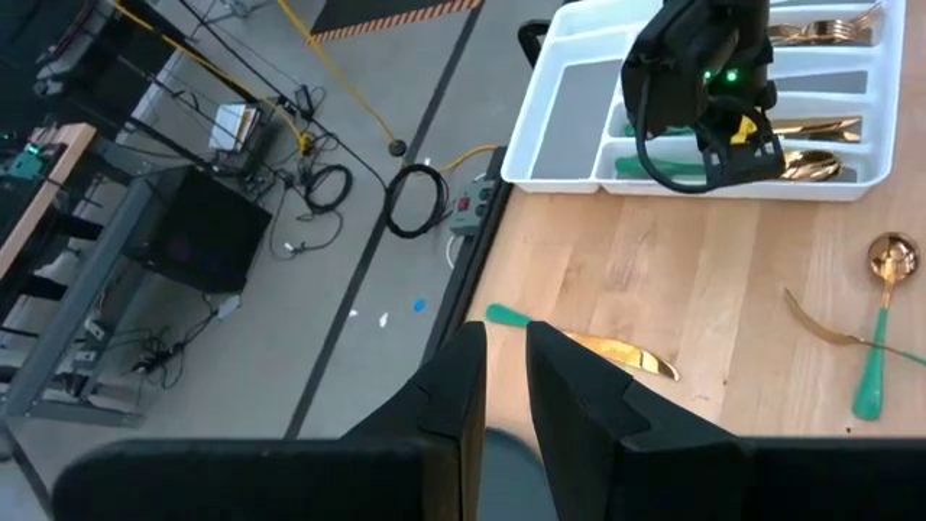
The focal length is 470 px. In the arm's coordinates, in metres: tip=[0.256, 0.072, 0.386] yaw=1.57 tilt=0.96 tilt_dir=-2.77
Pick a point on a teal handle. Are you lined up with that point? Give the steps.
Teal handle: at (870, 397)
Going straight down, the gripper lands at: (688, 482)
Gap right in the image ≈ 0.150 m
Gap up in the image ≈ 0.055 m
Image right, in the arm's axes = (cos(yaw), sin(yaw)) = (cos(1.57), sin(1.57)) = (0.001, 1.000)
Image up, in the arm's axes = (-sin(yaw), cos(yaw)) = (-1.000, 0.001)
Move = gap right · image right + gap up · image up = 0.150 · (0.001, 1.000) + 0.055 · (-1.000, 0.001) = (-0.055, 0.150) m
Goal = tip + move = (0.256, 0.072) + (-0.055, 0.150) = (0.201, 0.222) m
Length of the move = √((-0.055)² + 0.150²) = 0.160 m
Lined up (within 0.02 m)? 0.160 ≥ 0.02, so no
